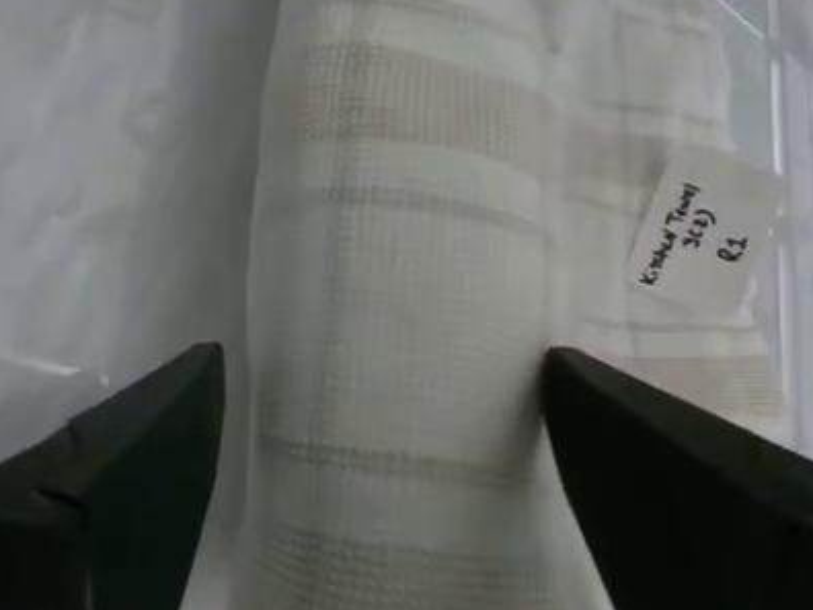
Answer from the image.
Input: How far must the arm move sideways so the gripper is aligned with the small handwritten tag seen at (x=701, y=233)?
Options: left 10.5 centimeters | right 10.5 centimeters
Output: right 10.5 centimeters
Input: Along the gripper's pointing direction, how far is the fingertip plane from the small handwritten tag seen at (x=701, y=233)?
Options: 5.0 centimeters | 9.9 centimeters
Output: 9.9 centimeters
